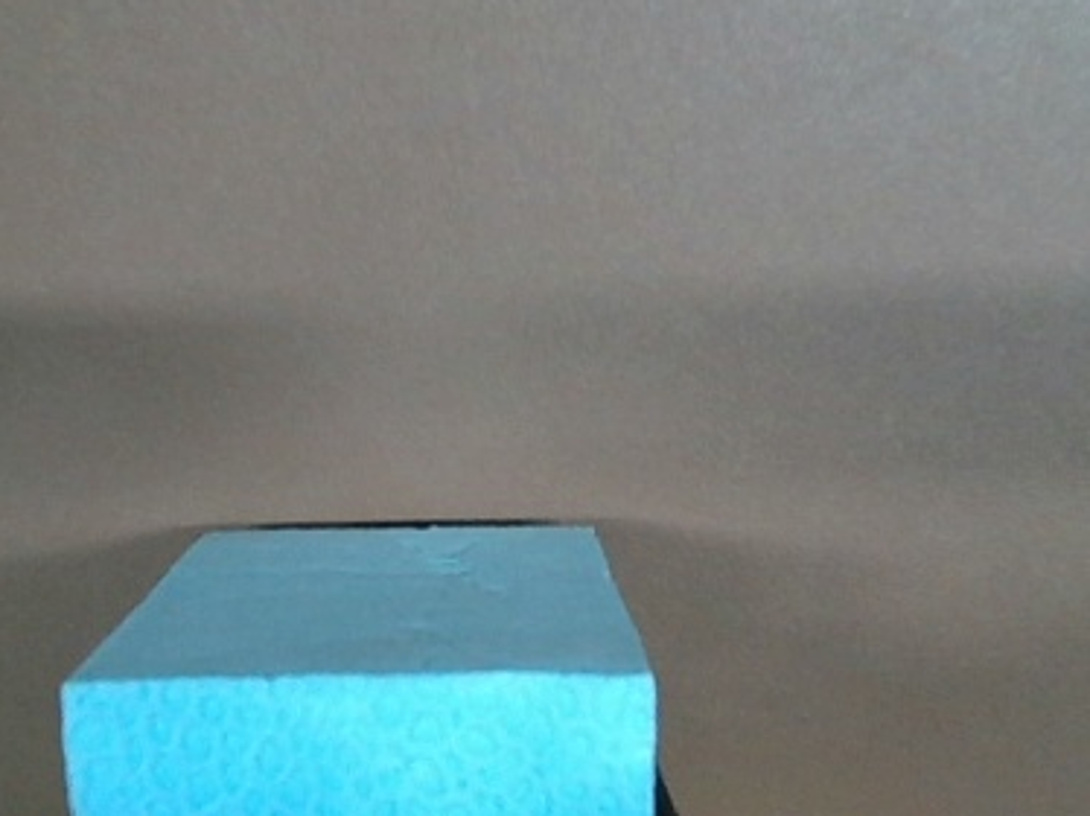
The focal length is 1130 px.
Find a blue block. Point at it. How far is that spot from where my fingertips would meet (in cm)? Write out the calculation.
Where the fingertips would meet: at (392, 759), depth ≈ 16.4 cm
Blue block: at (359, 750), depth ≈ 10.9 cm
Ahead = object depth - fingertip depth = 10.9 - 16.4 = -5.5 cm
Right of the fingertips ≈ 0.0 cm
Down from the fingertips ≈ -2.1 cm
Total distance = sqrt(ahead^2 + right^2 + down^2) = sqrt((-5.5)^2 + 0.0^2 + (-2.1)^2) = 5.9 cm
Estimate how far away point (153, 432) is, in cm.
18.3
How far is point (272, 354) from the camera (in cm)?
18.0
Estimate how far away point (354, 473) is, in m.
0.183
